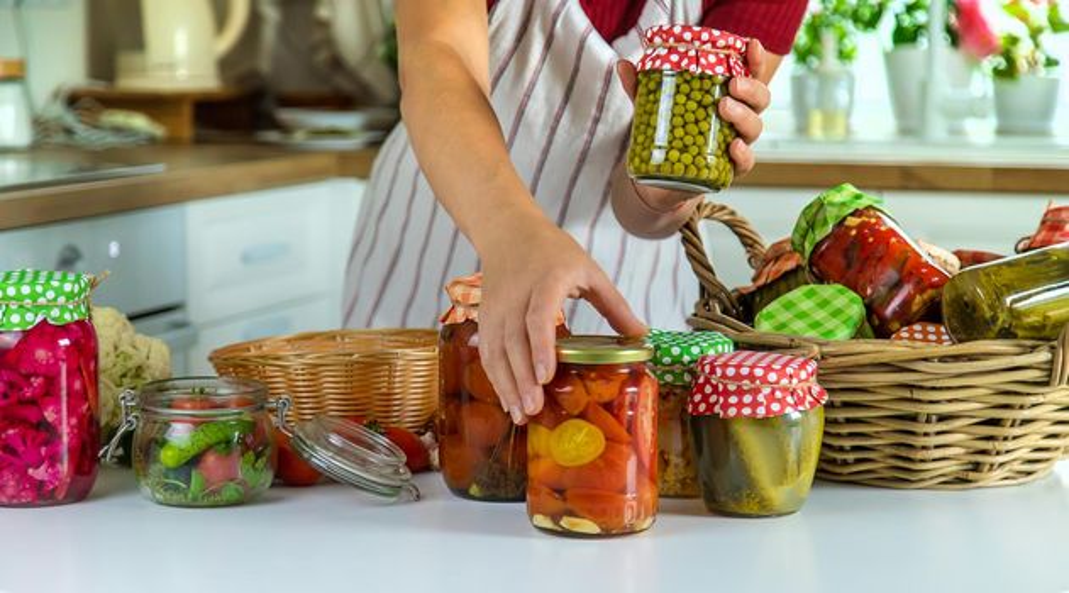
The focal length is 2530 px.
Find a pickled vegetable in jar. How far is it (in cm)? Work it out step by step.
Pixel: (475, 409)
Opposite edges: (456, 280), (488, 500)
Size in pixels = sqrt((488 - 456)^2 + (500 - 280)^2) = 222 px
Real size: about 16.2 cm
Depth = focal length * real size / size in pixels = 2530 * 16.2 / 222 = 184.6 cm
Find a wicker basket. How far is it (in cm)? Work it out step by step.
Pixel: (344, 373)
Opposite edges: (209, 358), (437, 382)
Size in pixels = sqrt((437 - 209)^2 + (382 - 358)^2) = 229 px
Real size: about 18.1 cm
Depth = focal length * real size / size in pixels = 2530 * 18.1 / 229 = 200.0 cm
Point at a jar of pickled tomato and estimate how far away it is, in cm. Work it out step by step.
Pixel: (595, 441)
Opposite edges: (585, 534), (607, 336)
Size in pixels = sqrt((607 - 585)^2 + (534 - 336)^2) = 199 px
Real size: about 13.6 cm
Depth = focal length * real size / size in pixels = 2530 * 13.6 / 199 = 172.9 cm
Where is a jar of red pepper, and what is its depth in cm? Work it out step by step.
Pixel: (868, 256)
Opposite edges: (810, 204), (925, 310)
Size in pixels = sqrt((925 - 810)^2 + (310 - 204)^2) = 156 px
Real size: about 12.2 cm
Depth = focal length * real size / size in pixels = 2530 * 12.2 / 156 = 197.9 cm
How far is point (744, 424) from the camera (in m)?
1.77
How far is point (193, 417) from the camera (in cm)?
181.5
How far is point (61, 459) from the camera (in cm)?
183.9
